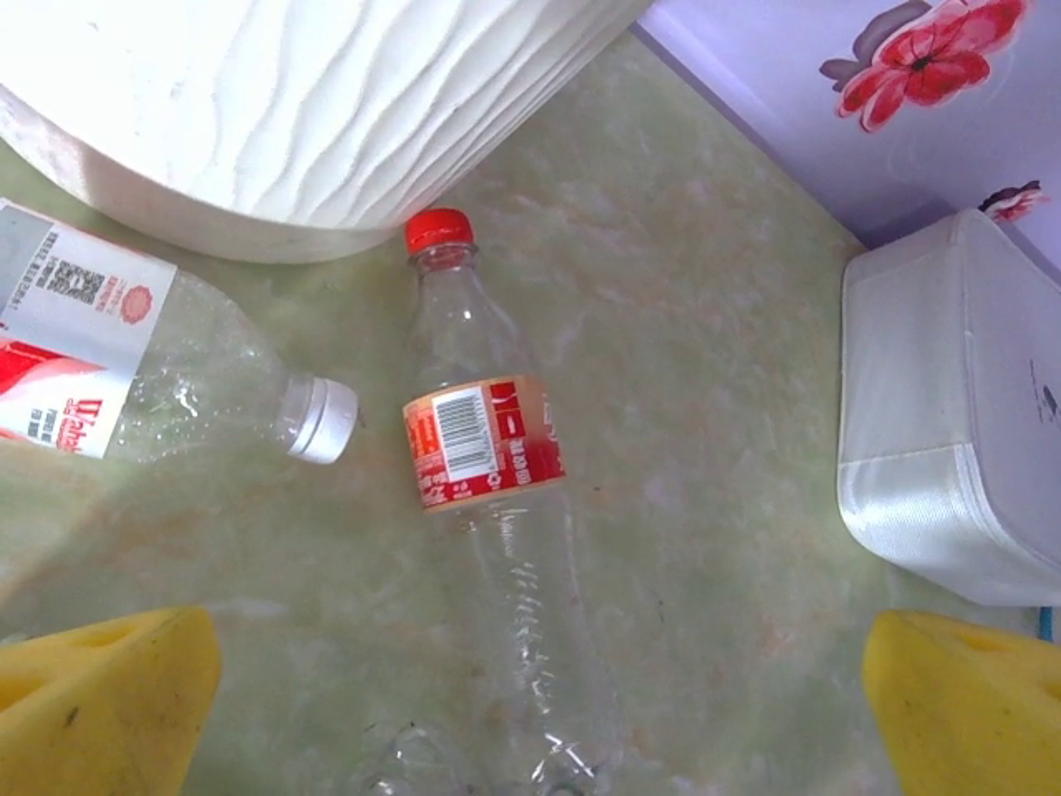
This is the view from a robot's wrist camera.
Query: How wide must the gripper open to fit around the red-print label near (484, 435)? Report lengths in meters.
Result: 0.056
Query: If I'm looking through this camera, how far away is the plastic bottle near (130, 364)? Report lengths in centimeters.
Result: 19.1
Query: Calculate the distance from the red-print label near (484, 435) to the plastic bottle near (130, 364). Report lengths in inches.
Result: 4.7
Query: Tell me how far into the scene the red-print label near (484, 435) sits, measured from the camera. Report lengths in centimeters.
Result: 25.0
